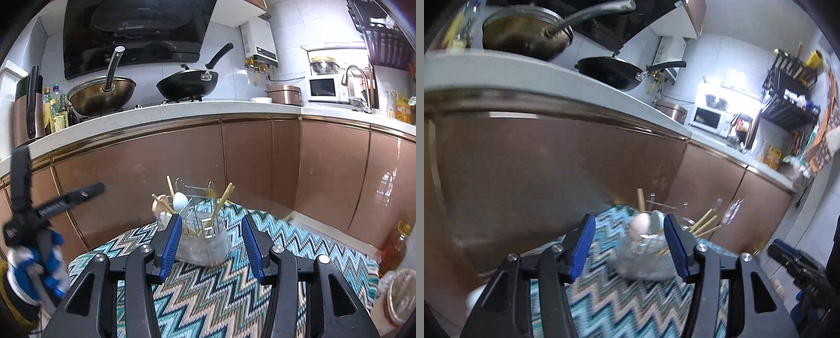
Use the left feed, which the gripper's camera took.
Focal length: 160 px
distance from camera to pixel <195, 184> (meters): 0.546
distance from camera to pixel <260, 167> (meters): 0.712
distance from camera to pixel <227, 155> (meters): 0.588
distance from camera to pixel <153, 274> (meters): 0.065
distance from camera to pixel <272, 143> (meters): 0.719
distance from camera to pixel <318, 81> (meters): 0.993
